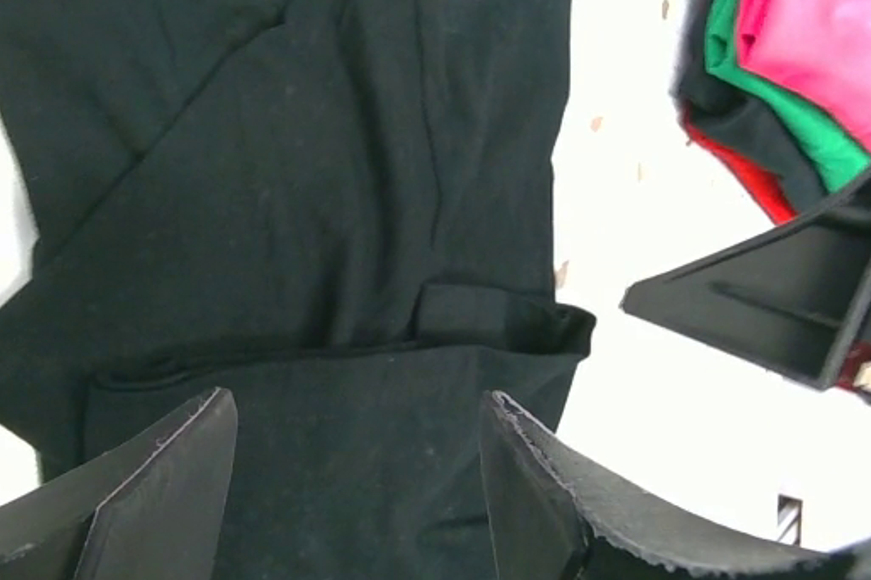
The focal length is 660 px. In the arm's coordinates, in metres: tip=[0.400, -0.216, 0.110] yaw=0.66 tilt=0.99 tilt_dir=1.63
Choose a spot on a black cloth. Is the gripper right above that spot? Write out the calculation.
Black cloth: pixel (729, 114)
Spot straight below the gripper: (178, 350)
Error right in the picture ≈ 0.377 m
Error up in the picture ≈ 0.122 m
Picture right, in the arm's axes = (cos(yaw), sin(yaw)) = (cos(0.66), sin(0.66)) = (0.790, 0.613)
Picture up, in the arm's axes = (-sin(yaw), cos(yaw)) = (-0.613, 0.790)
Move = error right × picture right + error up × picture up = 0.377 × (0.790, 0.613) + 0.122 × (-0.613, 0.790) = (0.223, 0.327) m
New position = tip + move = (0.400, -0.216) + (0.223, 0.327) = (0.623, 0.111) m
Length of the move = √(0.223² + 0.327²) = 0.396 m
Lined up (within 0.02 m)? 0.396 ≥ 0.02, so no
